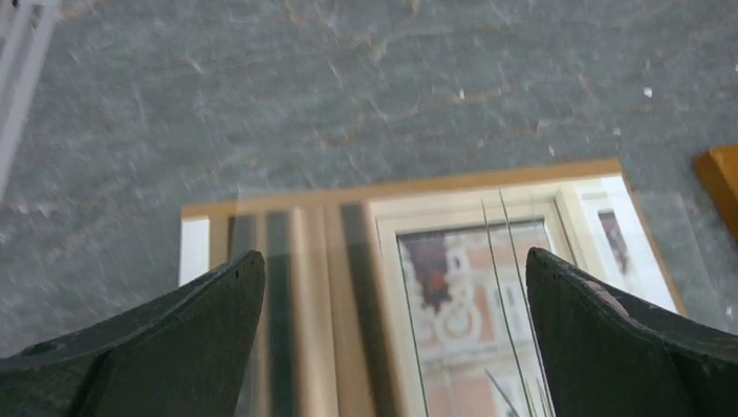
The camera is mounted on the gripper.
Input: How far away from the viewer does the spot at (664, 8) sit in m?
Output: The estimated depth of the spot at (664, 8) from the camera is 0.397m.
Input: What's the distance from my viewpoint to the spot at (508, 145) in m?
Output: The depth of the spot at (508, 145) is 0.325m.
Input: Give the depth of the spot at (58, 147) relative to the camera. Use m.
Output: The z-distance from the camera to the spot at (58, 147) is 0.309m.
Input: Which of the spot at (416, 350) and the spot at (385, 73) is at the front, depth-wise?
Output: Depth-wise, of the spot at (416, 350) and the spot at (385, 73), the nearer is the spot at (416, 350).
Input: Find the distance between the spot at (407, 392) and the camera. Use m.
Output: The camera's distance to the spot at (407, 392) comes out to 0.250m.
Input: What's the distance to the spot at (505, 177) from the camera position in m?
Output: Relative to the camera, the spot at (505, 177) sits at a depth of 0.310m.
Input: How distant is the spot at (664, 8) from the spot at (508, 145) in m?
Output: The distance of the spot at (508, 145) from the spot at (664, 8) is about 0.232m.
